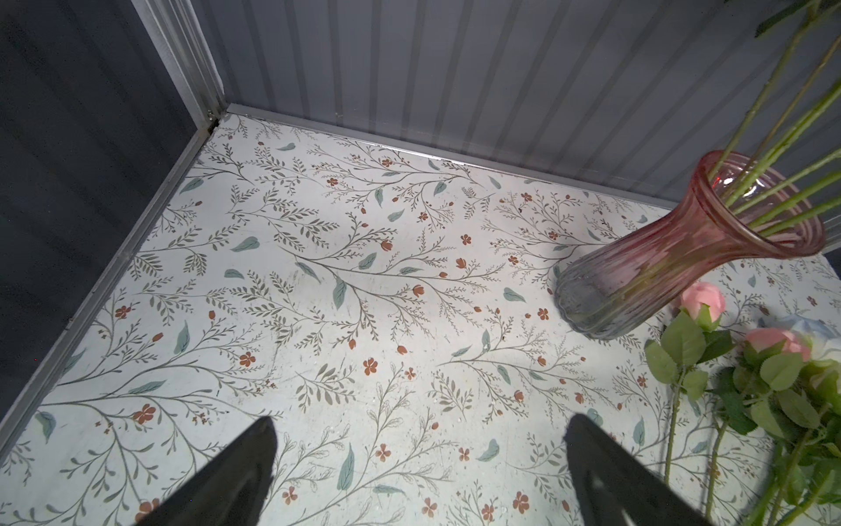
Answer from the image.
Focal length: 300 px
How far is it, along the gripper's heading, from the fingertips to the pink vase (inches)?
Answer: Approx. 8.3 inches
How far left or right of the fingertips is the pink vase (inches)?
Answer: Right: 8.8 inches
